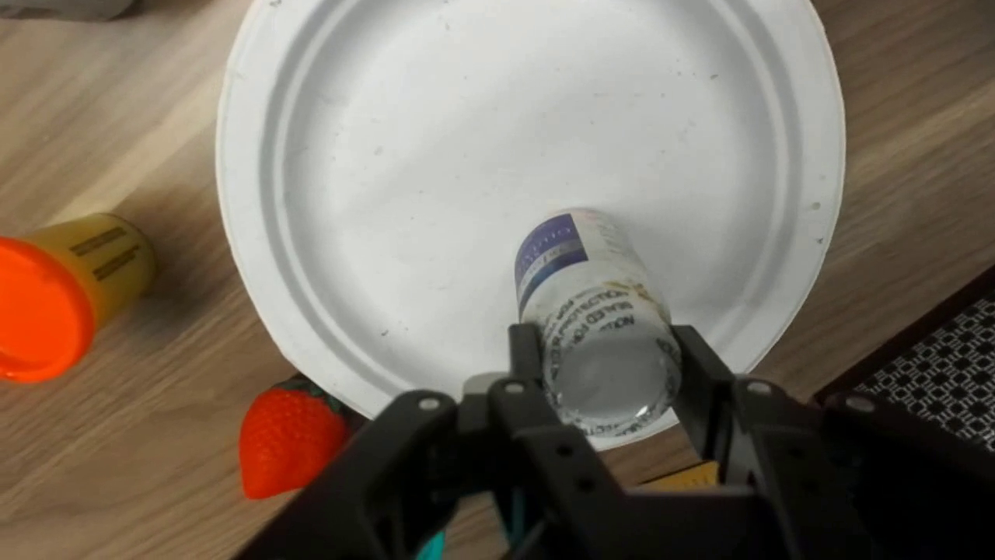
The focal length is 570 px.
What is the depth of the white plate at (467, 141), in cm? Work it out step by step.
Real size ~ 21.6 cm
Opposite edges: (221, 208), (839, 208)
Size in pixels = 839 - 221 = 618 px
Depth = focal length * real size / size in pixels = 570 * 21.6 / 618 = 19.9 cm
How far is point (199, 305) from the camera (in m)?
0.243
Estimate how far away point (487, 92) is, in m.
0.202
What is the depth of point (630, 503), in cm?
8.6
